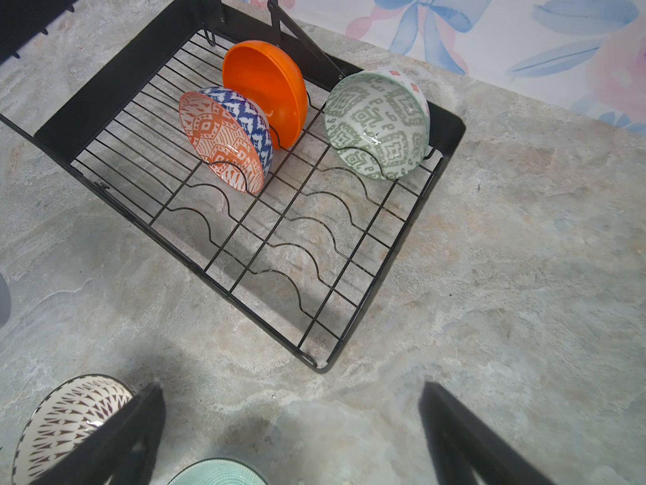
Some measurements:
Hey, quick one: is the grey-green patterned bowl at column 374, row 115 or the blue-white floral bowl at column 245, row 110 farther from the gripper's fingertips?
Answer:
grey-green patterned bowl
Would you say the orange-white patterned bowl at column 221, row 142 or the rack at column 296, row 249 is closer to the gripper's fingertips?
Answer:
rack
Is the end effector's horizontal position to the left of the plain orange bowl at column 261, row 71?
Answer:
no
gripper goes 120 millimeters forward, fingertips past the plain orange bowl at column 261, row 71?
Answer:
no
Hey, if I want the gripper to line up with the plain orange bowl at column 261, row 71, should it head down or up in the picture?
Answer:
up
